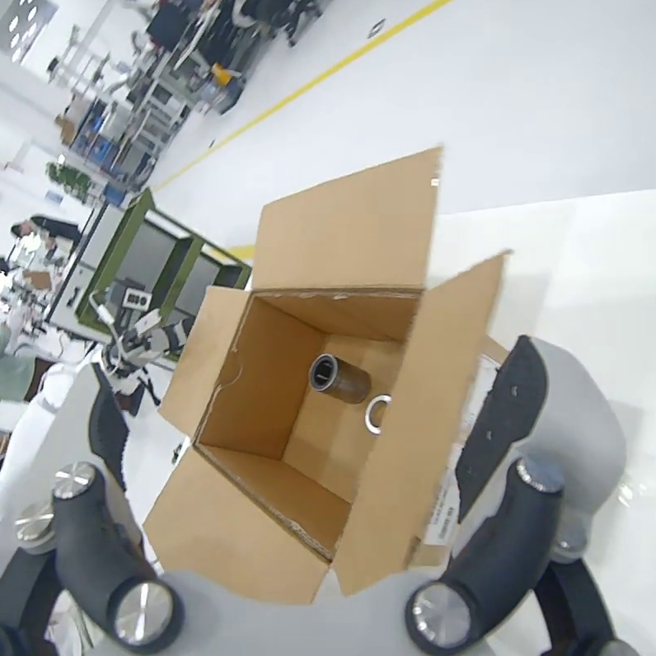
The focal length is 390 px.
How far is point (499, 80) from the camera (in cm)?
142.4
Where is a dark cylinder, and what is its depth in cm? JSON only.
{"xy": [330, 376], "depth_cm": 50.2}
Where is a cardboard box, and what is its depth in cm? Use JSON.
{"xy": [330, 255], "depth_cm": 41.9}
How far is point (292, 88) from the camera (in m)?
2.929
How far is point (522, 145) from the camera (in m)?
1.250
